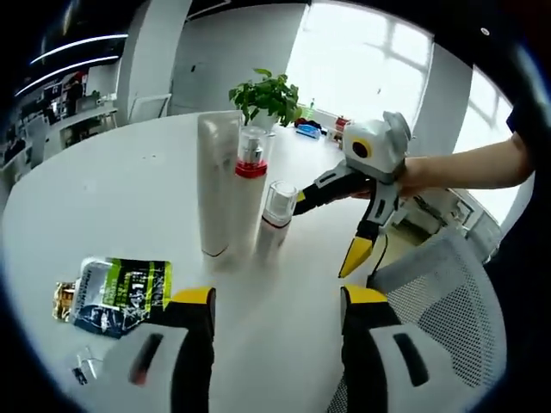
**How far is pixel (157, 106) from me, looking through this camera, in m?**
0.925 m

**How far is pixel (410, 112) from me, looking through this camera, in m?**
1.589 m

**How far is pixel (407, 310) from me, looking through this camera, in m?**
0.179 m

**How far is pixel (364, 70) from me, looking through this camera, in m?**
1.602 m

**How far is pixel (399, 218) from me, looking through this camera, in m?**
1.925 m

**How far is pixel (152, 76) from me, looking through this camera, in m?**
1.608 m

